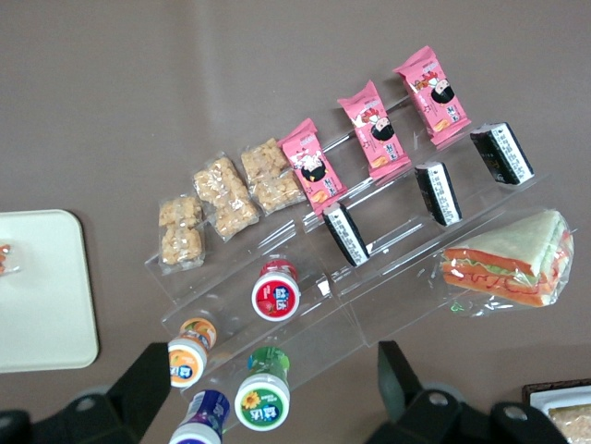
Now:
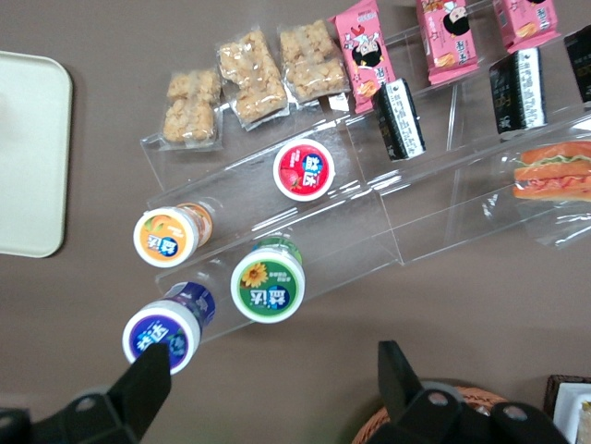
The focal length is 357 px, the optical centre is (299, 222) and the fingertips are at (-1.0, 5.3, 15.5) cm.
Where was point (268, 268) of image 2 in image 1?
[259, 394]
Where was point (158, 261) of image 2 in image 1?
[179, 383]
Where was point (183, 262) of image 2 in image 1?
[198, 380]
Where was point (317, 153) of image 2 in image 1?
[282, 284]
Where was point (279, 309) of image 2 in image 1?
[273, 420]
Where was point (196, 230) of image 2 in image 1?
[203, 353]
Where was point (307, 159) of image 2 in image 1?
[276, 290]
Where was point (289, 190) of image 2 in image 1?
[267, 315]
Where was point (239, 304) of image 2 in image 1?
[244, 421]
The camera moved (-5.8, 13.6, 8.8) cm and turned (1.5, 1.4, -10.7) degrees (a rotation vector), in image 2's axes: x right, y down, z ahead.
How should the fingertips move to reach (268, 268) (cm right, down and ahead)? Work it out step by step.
Match in image 1: (259, 394)
Lens distortion: small
Corrected for the turn = (259, 394) rotated by (-1.5, -1.4, 10.7) degrees = (217, 395)
Disparity in y = 395 - 268 = 127 px
Pixels from centre = 395 - 222 = 173 px
Depth = (focal length * move down - pixels from centre * move ahead) / disparity = (357 * 13.6 - 173 * 8.8) / 127 = (4855.2 - 1522.4) / 127 = 3332.8 / 127 = 26.2 cm
Right of the camera = (x - centre x) * depth / focal length = (268 - 299) * 26.2 / 357 = -2.3 cm
Down from the camera = (y - centre y) * depth / focal length = (268 - 222) * 26.2 / 357 = 3.4 cm
Offset = (right, down, depth) - fingertips = (-2.3, 3.4, 26.2) - (-1.0, 5.3, 15.5) = (-1.3, -1.9, 10.7) cm
Between the fingers? no
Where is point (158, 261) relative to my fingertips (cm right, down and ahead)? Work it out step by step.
Match in image 1: (179, 383)
Lens distortion: small
Corrected for the turn = (179, 383) rotated by (-1.5, -1.4, 10.7) degrees = (138, 369)
Disparity in y = 369 - 261 = 108 px
Pixels from centre = 369 - 222 = 147 px
Depth = (focal length * move down - pixels from centre * move ahead) / disparity = (357 * 13.6 - 147 * 8.8) / 108 = (4855.2 - 1293.6) / 108 = 3561.6 / 108 = 33.0 cm
Right of the camera = (x - centre x) * depth / focal length = (158 - 299) * 33.0 / 357 = -13.0 cm
Down from the camera = (y - centre y) * depth / focal length = (261 - 222) * 33.0 / 357 = 3.6 cm
Offset = (right, down, depth) - fingertips = (-13.0, 3.6, 33.0) - (-1.0, 5.3, 15.5) = (-12.0, -1.7, 17.5) cm
Between the fingers? no
